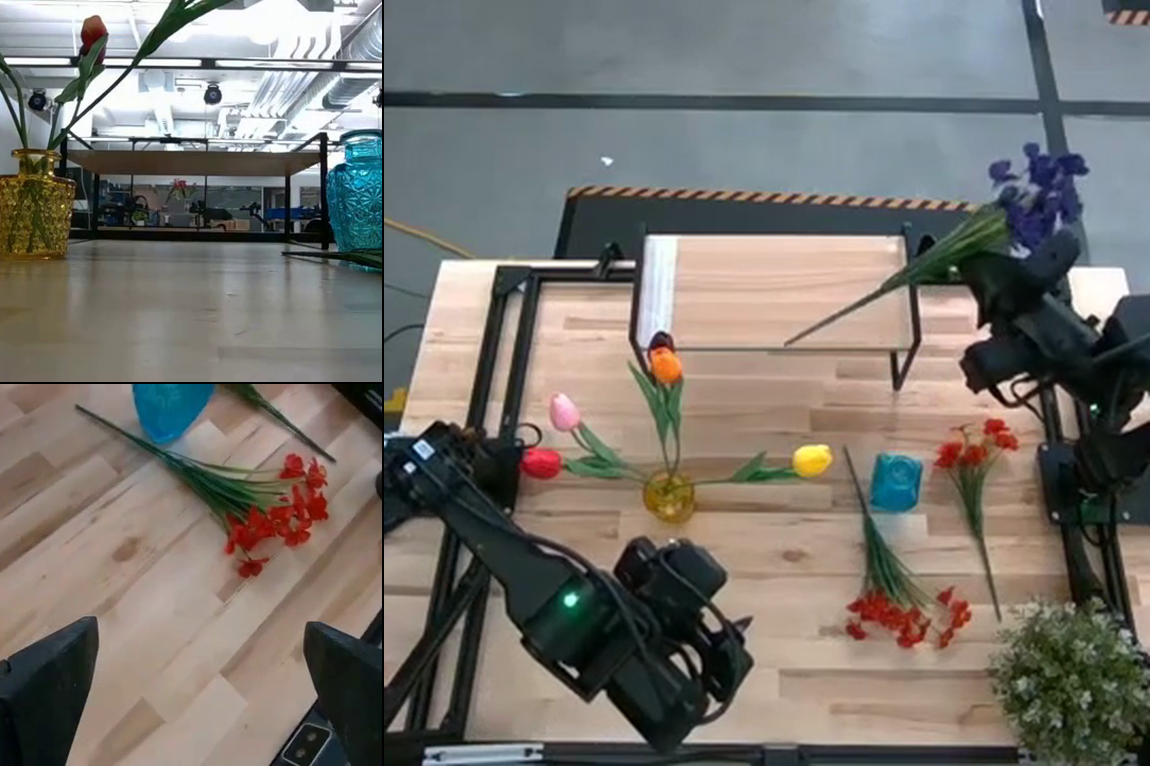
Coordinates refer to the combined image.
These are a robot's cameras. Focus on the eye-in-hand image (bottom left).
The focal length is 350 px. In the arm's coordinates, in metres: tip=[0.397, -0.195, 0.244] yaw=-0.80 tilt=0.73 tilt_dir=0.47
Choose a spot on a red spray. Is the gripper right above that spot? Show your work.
Red spray: pixel (274, 505)
Going straight down, the gripper lands at: (122, 679)
Gap right in the picture: about 0.154 m
Gap up in the picture: about 0.187 m
Picture right, in the arm's axes = (cos(yaw), sin(yaw)) = (cos(-0.80), sin(-0.80)) = (0.697, -0.717)
Picture up, in the arm's axes = (-sin(yaw), cos(yaw)) = (0.717, 0.697)
Move = gap right * picture right + gap up * picture up = 0.154 * (0.697, -0.717) + 0.187 * (0.717, 0.697) = (0.241, 0.020) m
New position = tip + move = (0.397, -0.195) + (0.241, 0.020) = (0.638, -0.175) m
Distance to move = sqrt(0.241^2 + 0.020^2) = 0.242 m
Lined up (within 0.02 m)? 0.242 >= 0.02, so no
